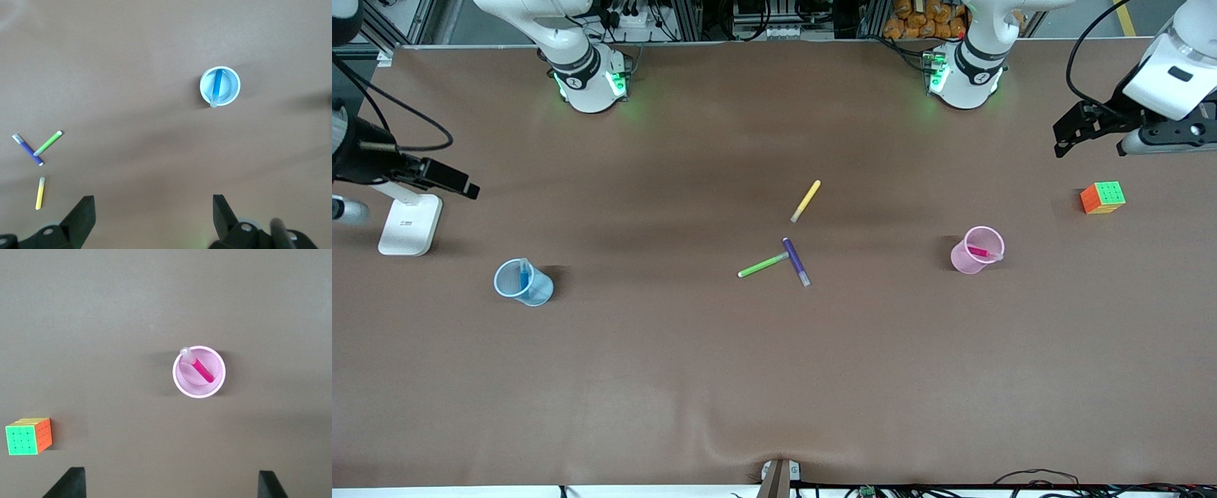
(1) gripper has to go right for the marker at (201, 368)?
Solution: Yes.
(2) Give the along-axis distance from the fingertip plane to the marker at (201, 368).
Solution: ~14.8 inches.
